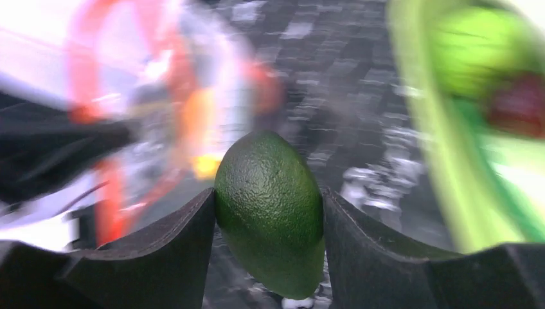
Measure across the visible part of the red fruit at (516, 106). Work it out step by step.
Physical size ~ 4.5 cm
Edges: (516, 78), (516, 133)
Size in pixels = 133 - 78 = 55 px
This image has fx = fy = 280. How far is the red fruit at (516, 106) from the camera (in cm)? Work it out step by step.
Depth = focal length * physical size / size in pixels = 280 * 4.5 / 55 = 22.9 cm
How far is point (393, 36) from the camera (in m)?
0.32
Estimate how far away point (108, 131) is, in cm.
21.7
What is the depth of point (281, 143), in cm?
14.5
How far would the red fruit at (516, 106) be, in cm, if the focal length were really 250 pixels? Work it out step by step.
Depth = focal length * physical size / size in pixels = 250 * 4.5 / 55 = 20.5 cm
